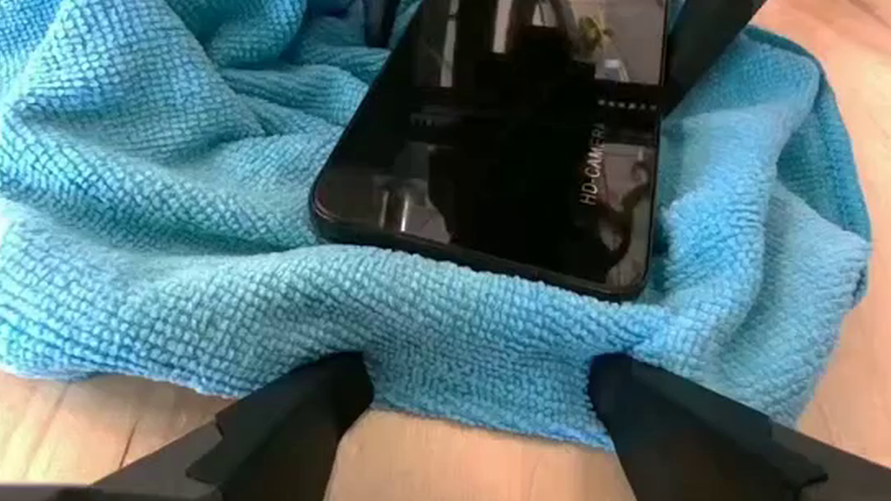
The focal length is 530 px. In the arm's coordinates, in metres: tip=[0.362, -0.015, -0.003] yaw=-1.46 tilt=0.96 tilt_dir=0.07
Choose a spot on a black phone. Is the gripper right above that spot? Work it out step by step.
Black phone: pixel (506, 130)
Going straight down, the gripper lands at: (474, 374)
Gap right in the image ≈ 0.008 m
Gap up in the image ≈ 0.055 m
Image right, in the arm's axes = (cos(yaw), sin(yaw)) = (cos(-1.46), sin(-1.46)) = (0.111, -0.994)
Image up, in the arm's axes = (-sin(yaw), cos(yaw)) = (0.994, 0.111)
Move = gap right × image right + gap up × image up = 0.008 × (0.111, -0.994) + 0.055 × (0.994, 0.111) = (0.056, -0.002) m
Target = tip + move = (0.362, -0.015) + (0.056, -0.002) = (0.418, -0.017) m
Distance to move = √(0.056² + (-0.002)²) = 0.056 m
Lined up (within 0.02 m)? 0.056 ≥ 0.02, so no
